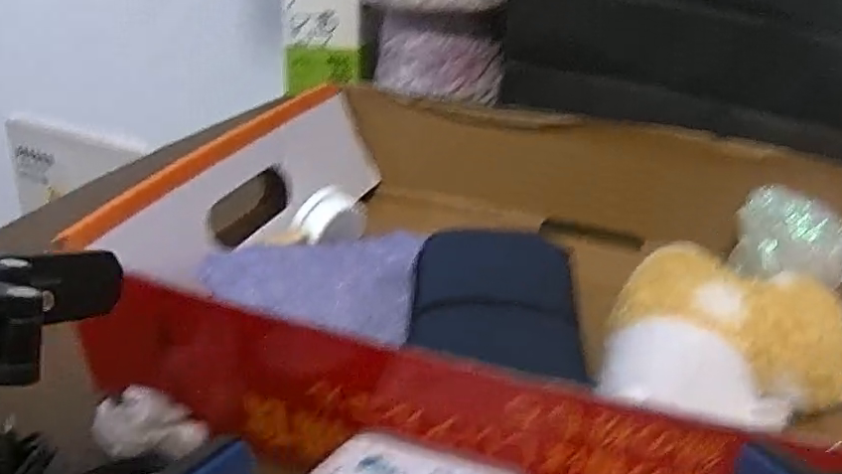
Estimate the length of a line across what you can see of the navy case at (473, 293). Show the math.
True size ≈ 7.0 cm
Edge pixels: (412, 283), (578, 312)
Size in the image = √((578 - 412)² + (312 - 283)²) = 169 px
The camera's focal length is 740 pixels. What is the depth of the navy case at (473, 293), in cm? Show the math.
Distance = focal length · true size / size in the image = 740 · 7.0 / 169 = 30.7 cm
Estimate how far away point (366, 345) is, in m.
0.205
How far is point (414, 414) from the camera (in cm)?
21.2
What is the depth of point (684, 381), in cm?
23.0
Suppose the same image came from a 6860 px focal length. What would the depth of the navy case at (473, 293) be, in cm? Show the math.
Distance = focal length · true size / size in the image = 6860 · 7.0 / 169 = 284.1 cm
